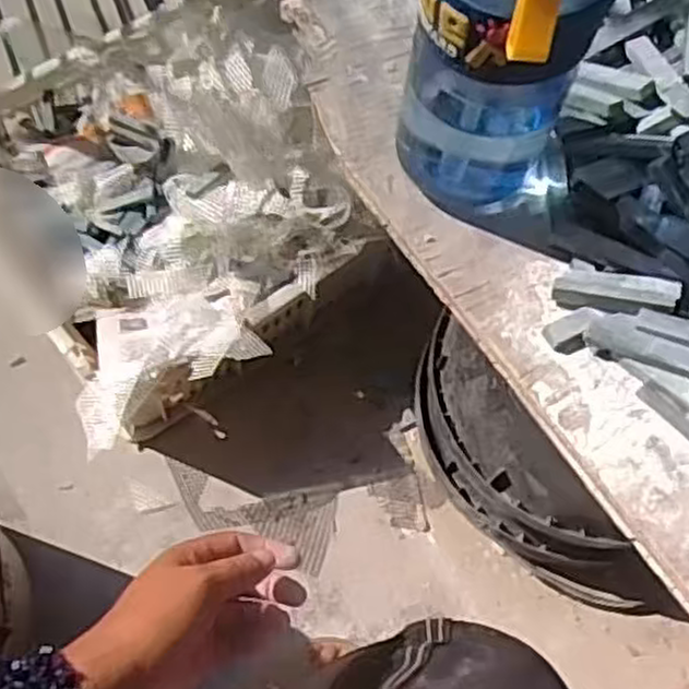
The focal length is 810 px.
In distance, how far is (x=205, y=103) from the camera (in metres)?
0.787

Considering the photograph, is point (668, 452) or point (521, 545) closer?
point (668, 452)

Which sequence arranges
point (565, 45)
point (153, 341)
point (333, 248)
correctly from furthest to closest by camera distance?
point (333, 248), point (153, 341), point (565, 45)

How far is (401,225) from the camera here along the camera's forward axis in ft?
1.566

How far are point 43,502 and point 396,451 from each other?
14.77 inches

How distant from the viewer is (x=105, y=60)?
870 mm

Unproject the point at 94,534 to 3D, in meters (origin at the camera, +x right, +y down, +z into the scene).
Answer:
(-0.250, 0.190, 0.805)

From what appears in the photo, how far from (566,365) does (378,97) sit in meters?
0.201

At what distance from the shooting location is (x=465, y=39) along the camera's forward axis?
35.9 cm

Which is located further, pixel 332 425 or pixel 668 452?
pixel 332 425

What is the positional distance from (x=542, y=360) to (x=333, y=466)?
1.569ft

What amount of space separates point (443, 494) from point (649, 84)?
0.523 metres

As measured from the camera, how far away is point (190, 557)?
1.395 feet

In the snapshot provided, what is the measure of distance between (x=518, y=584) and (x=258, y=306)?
40.3cm

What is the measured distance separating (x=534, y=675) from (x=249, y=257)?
1.571ft

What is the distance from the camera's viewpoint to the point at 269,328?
86.3 centimetres

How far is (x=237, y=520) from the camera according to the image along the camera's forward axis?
852 mm

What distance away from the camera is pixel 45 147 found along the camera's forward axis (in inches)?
32.92

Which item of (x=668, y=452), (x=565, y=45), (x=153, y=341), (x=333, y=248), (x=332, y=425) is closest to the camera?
(x=565, y=45)

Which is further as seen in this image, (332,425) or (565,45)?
(332,425)

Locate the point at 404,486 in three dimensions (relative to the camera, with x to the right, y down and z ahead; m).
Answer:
(0.065, 0.155, 0.890)

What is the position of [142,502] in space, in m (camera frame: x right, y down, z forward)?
(-0.210, 0.164, 0.836)

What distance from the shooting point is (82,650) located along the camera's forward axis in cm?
36.0
